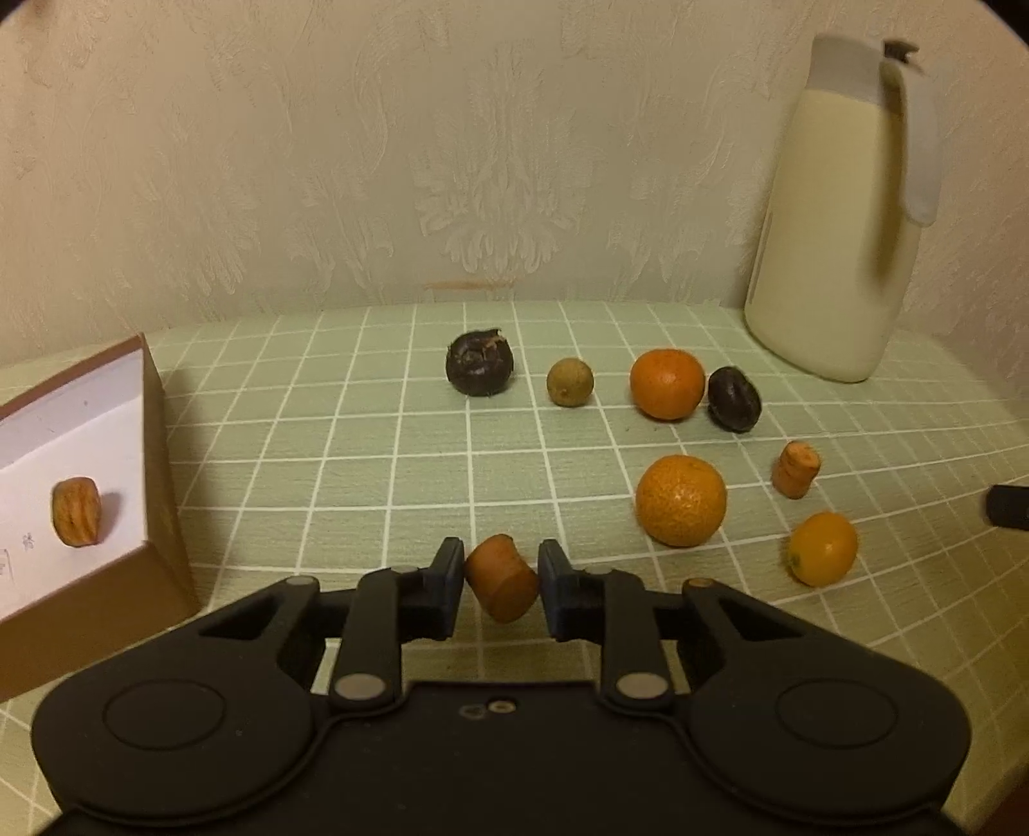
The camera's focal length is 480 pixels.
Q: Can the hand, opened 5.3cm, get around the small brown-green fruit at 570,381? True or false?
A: True.
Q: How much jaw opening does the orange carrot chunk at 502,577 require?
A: roughly 1.8cm
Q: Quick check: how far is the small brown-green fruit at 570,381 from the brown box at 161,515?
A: Just about 21.0cm.
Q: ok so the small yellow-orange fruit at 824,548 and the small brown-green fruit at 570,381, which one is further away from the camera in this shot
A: The more distant is the small brown-green fruit.
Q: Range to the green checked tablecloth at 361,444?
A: It's roughly 24.1cm from the lens.
